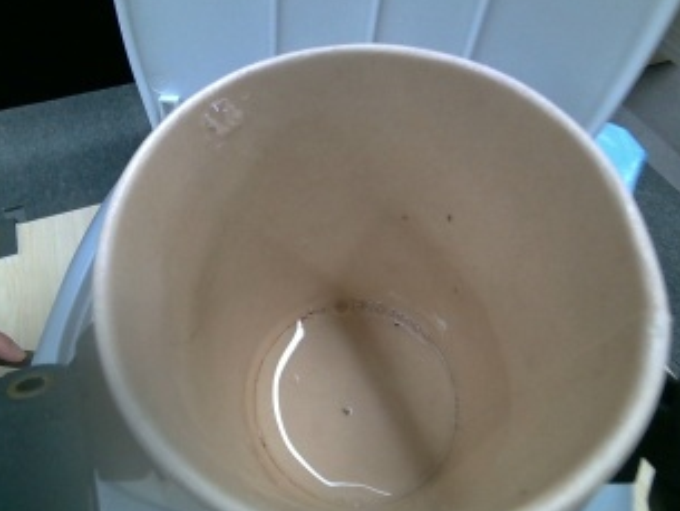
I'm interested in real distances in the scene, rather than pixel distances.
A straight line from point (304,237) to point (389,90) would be 4.9 centimeters long.
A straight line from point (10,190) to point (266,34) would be 143.3 centimeters long.
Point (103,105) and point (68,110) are 11.0 centimeters apart.
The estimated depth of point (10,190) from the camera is 127.5 centimeters.
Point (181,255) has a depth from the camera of 9.0 centimeters.
